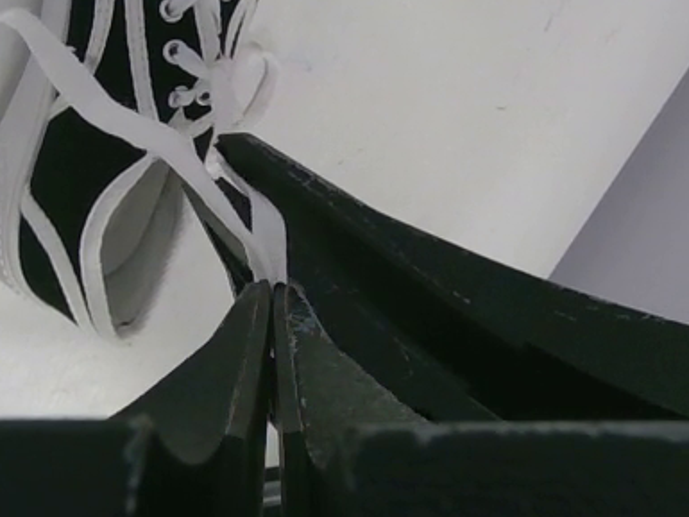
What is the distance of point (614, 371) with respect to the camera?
149mm

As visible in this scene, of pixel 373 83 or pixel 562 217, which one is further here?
pixel 562 217

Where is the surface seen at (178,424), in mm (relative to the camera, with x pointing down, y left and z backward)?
(18, 18, -76)

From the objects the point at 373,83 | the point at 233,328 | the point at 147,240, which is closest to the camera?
the point at 233,328

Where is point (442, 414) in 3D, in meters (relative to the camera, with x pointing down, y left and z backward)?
(0.032, -0.020, -0.151)

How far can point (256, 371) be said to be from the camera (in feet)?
0.315

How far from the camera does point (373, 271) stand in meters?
0.167

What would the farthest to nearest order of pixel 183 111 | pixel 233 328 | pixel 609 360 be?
pixel 183 111
pixel 609 360
pixel 233 328

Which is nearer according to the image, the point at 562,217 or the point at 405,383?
the point at 405,383

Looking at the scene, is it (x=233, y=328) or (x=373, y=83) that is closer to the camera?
(x=233, y=328)

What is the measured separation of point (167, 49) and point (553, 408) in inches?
6.55

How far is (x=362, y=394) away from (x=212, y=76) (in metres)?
0.184

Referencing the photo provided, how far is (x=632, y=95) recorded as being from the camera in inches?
26.54

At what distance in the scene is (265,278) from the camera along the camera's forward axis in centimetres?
16.0

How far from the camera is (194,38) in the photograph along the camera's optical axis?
24.0 cm

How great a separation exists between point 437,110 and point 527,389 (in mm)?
346

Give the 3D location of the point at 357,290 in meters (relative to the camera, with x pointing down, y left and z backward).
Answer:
(0.007, -0.003, -0.167)

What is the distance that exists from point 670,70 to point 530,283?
0.631 meters

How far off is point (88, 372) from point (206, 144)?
0.190 m

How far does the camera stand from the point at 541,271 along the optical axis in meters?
0.767

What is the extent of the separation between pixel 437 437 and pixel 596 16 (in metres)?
0.585

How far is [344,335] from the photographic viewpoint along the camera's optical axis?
158 mm

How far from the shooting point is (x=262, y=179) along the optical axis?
174mm
